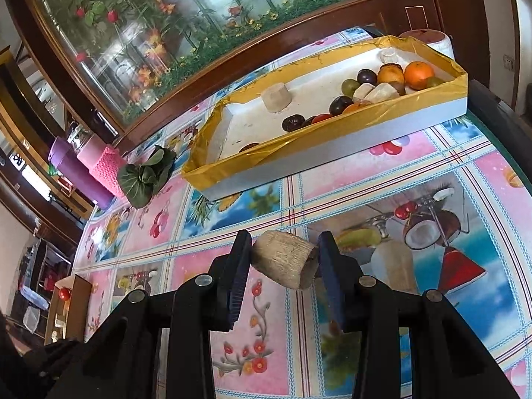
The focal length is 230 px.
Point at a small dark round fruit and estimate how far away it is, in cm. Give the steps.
Location: (293, 122)
Opposite edges: (282, 127), (304, 117)
Span in the image = √((304 − 282)² + (127 − 117)²) = 24 px
Actual span ≈ 2.7 cm
Depth = focal length × actual span ÷ span in the image = 230 × 2.7 ÷ 24 = 25.9 cm
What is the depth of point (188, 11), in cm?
89.1
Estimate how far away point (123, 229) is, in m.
0.325
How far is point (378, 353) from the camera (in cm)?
4.4
